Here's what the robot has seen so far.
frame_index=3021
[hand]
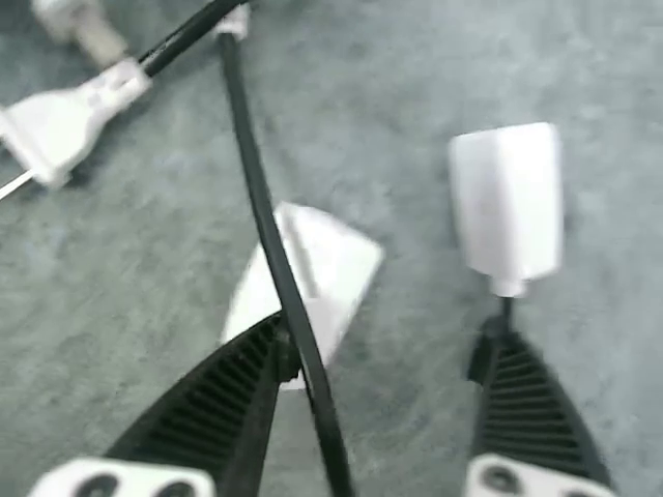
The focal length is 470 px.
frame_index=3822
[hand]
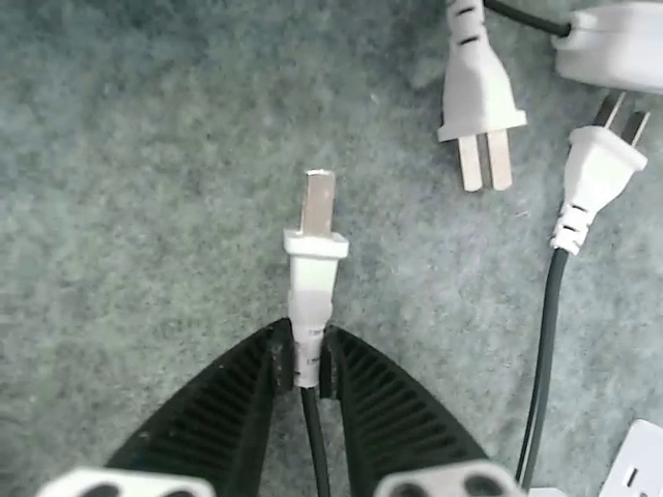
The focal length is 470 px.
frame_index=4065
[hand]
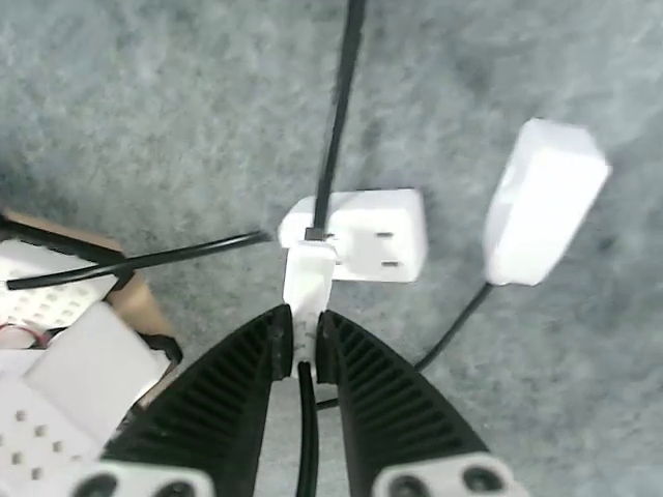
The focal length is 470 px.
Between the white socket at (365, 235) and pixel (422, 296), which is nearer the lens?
The white socket at (365, 235).
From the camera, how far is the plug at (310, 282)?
Around 13.3 centimeters.
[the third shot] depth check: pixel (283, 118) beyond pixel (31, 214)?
No.
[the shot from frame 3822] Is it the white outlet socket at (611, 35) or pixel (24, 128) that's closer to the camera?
Pixel (24, 128).
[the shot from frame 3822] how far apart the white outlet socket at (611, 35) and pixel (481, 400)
Around 11.2 centimeters.
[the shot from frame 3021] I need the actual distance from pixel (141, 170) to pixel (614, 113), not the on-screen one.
Around 17.5 centimeters.
